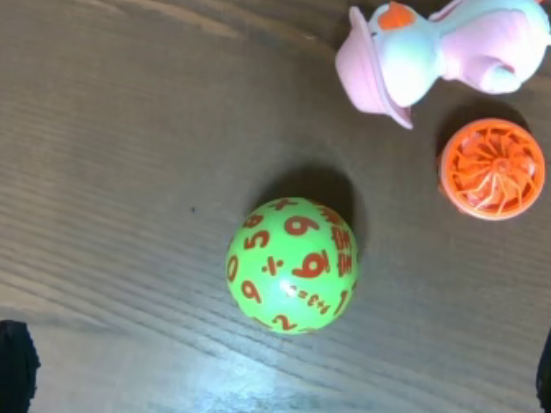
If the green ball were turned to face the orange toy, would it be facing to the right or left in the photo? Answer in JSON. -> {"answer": "right"}
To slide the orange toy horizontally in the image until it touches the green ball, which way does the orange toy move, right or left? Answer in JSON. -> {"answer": "left"}
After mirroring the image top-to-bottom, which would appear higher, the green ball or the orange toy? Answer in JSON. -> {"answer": "the green ball"}
